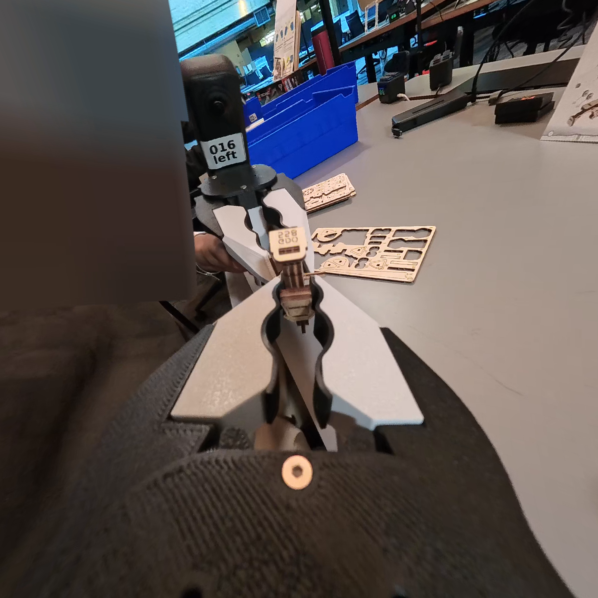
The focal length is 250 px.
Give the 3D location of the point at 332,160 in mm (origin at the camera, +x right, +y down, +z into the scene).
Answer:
(76, -316, 571)

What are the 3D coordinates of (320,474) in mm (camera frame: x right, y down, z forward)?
(4, 35, 50)

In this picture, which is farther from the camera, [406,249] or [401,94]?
[401,94]

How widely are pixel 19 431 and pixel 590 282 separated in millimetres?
399

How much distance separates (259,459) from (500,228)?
31.2cm

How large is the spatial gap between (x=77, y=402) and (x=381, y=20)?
3544 mm

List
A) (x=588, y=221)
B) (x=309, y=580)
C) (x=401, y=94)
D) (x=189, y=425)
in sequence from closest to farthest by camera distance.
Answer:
(x=309, y=580) → (x=189, y=425) → (x=588, y=221) → (x=401, y=94)

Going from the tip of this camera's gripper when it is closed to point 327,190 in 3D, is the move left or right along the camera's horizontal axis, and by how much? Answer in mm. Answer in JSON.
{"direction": "right", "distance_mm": 51}

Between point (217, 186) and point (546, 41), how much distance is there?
2221 mm

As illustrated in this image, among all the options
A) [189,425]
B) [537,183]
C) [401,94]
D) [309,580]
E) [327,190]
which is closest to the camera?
[309,580]

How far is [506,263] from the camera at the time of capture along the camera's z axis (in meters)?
0.23

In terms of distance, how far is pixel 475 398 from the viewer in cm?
16.6

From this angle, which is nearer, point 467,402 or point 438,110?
point 467,402

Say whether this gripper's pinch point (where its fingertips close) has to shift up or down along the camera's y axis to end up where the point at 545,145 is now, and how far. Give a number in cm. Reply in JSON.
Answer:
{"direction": "up", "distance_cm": 17.7}

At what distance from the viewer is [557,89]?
39.7 centimetres

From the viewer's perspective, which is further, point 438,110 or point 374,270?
point 438,110

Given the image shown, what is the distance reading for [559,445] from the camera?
0.14 meters

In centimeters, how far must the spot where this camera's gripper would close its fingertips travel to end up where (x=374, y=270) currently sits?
15.3

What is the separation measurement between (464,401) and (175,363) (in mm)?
181

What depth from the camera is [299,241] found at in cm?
11.1

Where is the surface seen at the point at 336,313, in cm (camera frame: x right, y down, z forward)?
(1.5, 0.6, 10.1)

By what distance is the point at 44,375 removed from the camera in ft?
0.58

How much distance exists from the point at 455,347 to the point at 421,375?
0.477 ft

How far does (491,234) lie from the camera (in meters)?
0.25

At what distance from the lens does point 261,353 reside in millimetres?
82

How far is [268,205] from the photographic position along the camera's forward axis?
8.27 inches

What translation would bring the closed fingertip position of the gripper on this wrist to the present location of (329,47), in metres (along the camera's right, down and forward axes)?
(0.111, -0.913, 0.773)
